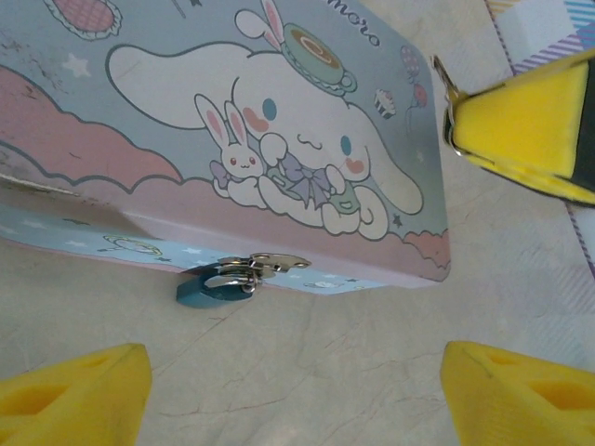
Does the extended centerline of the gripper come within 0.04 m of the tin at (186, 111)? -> nope
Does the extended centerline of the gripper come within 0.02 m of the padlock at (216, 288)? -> nope
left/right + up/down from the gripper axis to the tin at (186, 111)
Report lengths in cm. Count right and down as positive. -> -3.0, -5.6
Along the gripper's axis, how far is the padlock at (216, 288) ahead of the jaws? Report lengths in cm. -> 4.7
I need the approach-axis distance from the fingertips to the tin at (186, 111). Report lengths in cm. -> 3.6
